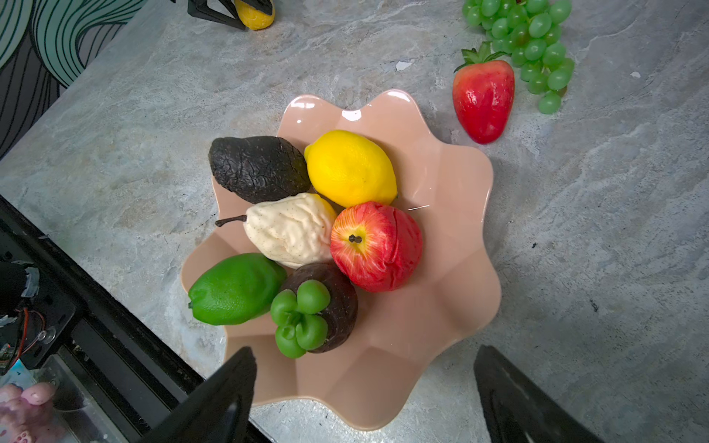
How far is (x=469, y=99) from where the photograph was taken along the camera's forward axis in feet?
0.798

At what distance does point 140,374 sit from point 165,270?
98 mm

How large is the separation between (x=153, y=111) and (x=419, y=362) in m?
0.485

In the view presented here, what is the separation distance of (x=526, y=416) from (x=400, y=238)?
119mm

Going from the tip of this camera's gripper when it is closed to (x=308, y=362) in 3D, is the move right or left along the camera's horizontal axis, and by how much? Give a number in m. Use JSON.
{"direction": "left", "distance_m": 0.042}

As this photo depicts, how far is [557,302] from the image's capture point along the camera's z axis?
208 mm

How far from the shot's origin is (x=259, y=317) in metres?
0.207

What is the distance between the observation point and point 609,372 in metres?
0.187

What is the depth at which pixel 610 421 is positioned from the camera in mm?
178

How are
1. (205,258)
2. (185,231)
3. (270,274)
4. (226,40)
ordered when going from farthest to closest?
(226,40), (185,231), (205,258), (270,274)

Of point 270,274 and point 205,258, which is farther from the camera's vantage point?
point 205,258

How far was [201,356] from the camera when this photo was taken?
0.246 m

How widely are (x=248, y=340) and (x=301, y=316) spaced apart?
0.224 feet

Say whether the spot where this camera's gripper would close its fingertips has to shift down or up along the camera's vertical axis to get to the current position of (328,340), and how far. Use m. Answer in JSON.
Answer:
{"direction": "down", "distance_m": 0.028}

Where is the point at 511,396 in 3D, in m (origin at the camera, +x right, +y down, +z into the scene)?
(0.042, 0.048, 0.071)

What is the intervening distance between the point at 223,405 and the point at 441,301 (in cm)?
15.1

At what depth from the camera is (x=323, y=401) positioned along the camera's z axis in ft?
0.546

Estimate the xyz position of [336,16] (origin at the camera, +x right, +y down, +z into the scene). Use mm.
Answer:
(-42, -286, 376)

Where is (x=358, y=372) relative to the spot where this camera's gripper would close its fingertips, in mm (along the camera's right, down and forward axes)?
(-3, 53, 84)

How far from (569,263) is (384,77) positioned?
0.277m

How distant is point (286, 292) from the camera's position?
0.170 meters

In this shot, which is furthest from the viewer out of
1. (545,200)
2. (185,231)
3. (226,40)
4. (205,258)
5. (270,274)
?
(226,40)

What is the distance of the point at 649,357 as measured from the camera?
18.6 cm

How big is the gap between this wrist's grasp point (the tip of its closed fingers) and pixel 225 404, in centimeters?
4.6

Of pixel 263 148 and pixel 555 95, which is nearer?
pixel 263 148

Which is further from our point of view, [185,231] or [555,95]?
[185,231]

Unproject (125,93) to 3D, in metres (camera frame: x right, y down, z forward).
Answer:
(-0.392, -0.190, 0.407)
